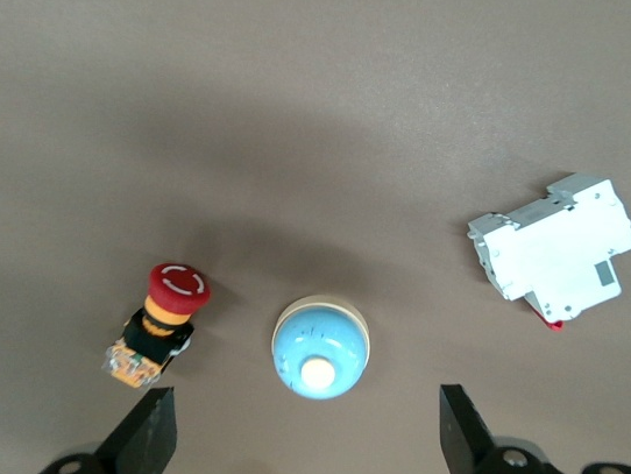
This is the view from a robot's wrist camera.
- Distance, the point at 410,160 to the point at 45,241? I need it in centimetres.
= 24.0
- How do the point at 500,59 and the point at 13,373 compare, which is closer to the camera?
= point at 500,59
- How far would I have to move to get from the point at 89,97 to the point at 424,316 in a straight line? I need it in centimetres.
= 25.0
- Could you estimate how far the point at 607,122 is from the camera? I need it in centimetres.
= 25.6
